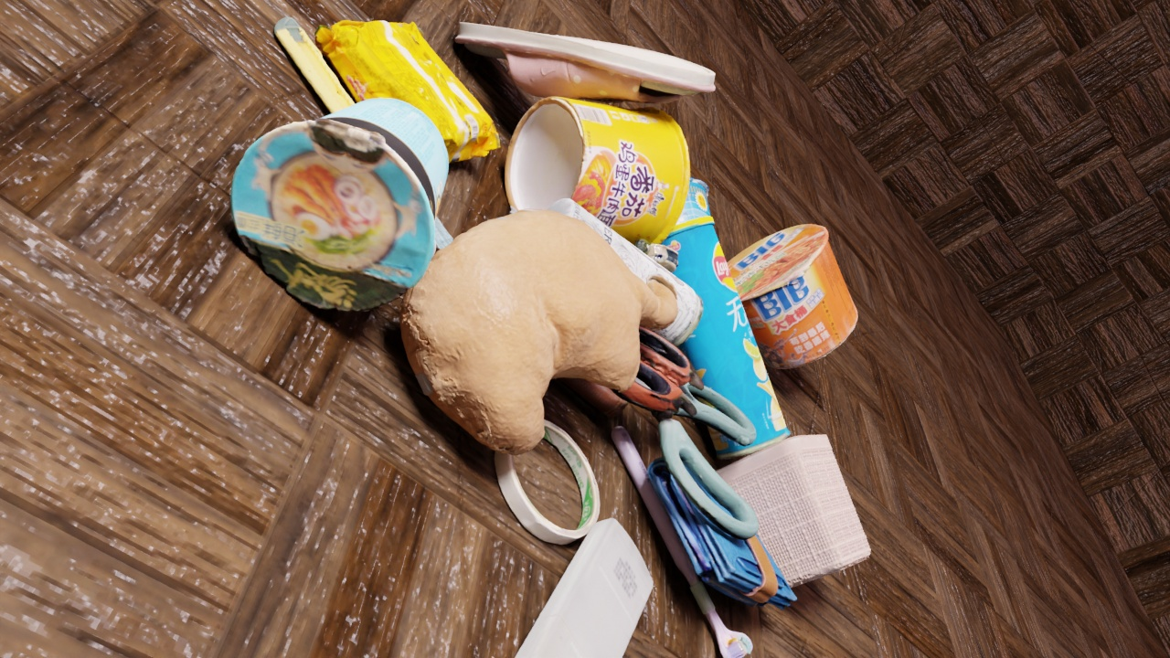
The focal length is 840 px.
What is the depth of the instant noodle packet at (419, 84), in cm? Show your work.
Edge pixels: (347, 19), (463, 160)
True size parallel to the image plane ~ 14.1 cm
Size in pixels = sqrt((463 - 347)**2 + (160 - 19)**2) = 183 px
Depth = focal length * true size / size in pixels = 840 * 14.1 / 183 = 64.7 cm
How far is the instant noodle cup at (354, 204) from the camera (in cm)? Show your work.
Edge pixels: (231, 190), (444, 190)
True size parallel to the image plane ~ 12.7 cm
Size in pixels = 444 - 231 = 213 px
Depth = focal length * true size / size in pixels = 840 * 12.7 / 213 = 50.1 cm
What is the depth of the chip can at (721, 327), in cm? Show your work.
Edge pixels: (676, 232), (755, 451)
True size parallel to the image plane ~ 21.2 cm
Size in pixels = sqrt((755 - 676)**2 + (451 - 232)**2) = 233 px
Depth = focal length * true size / size in pixels = 840 * 21.2 / 233 = 76.4 cm
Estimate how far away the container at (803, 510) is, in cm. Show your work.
Edge pixels: (769, 446), (825, 575)
True size parallel to the image plane ~ 12.1 cm
Size in pixels = sqrt((825 - 769)**2 + (575 - 446)**2) = 141 px
Depth = focal length * true size / size in pixels = 840 * 12.1 / 141 = 72.1 cm
